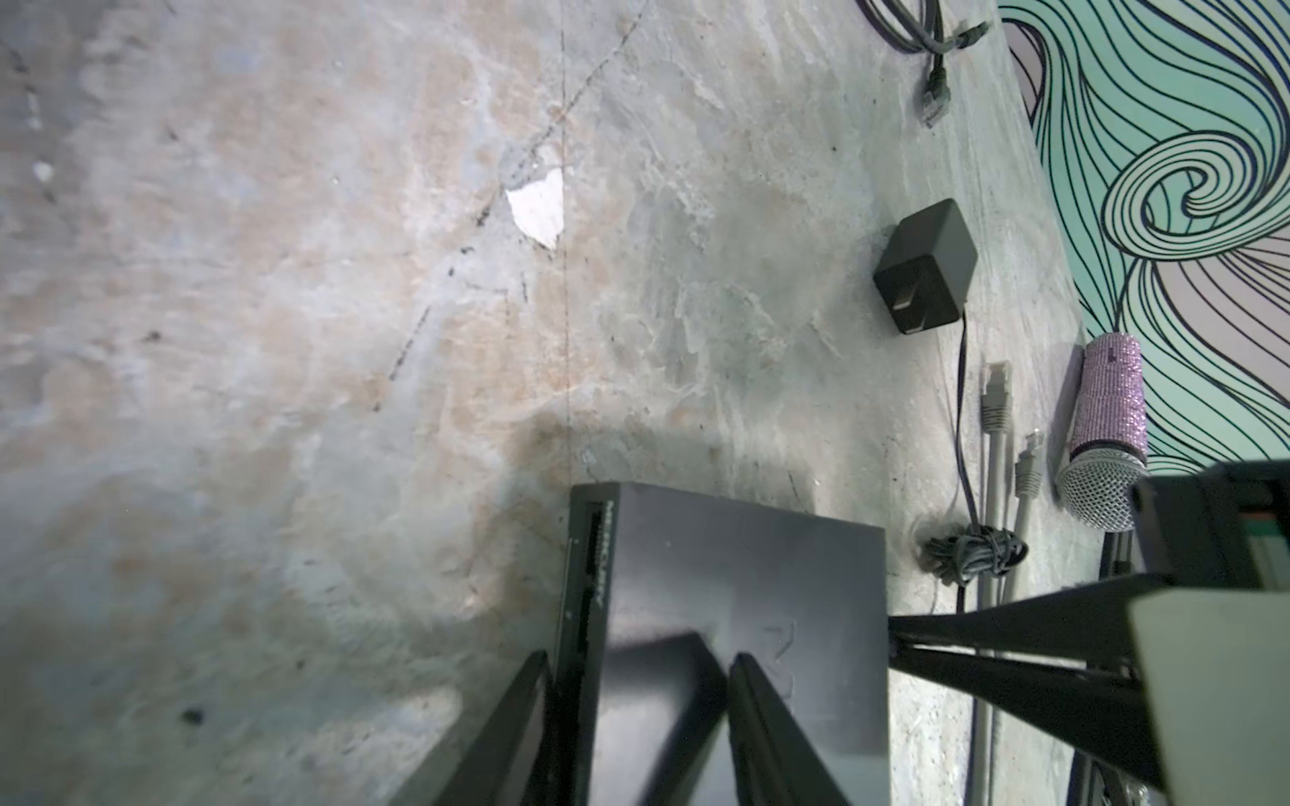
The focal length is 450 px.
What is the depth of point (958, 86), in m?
0.32
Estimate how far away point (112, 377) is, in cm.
6.7
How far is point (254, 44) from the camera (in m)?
0.08
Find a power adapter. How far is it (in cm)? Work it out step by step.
Location: (929, 258)
Edges: (905, 218), (951, 321)
Size in the image = √((951 - 905)² + (321 - 218)²) = 113 px
Physical size ≈ 5.1 cm
Depth = focal length × physical size / size in the image = 450 × 5.1 / 113 = 20.3 cm
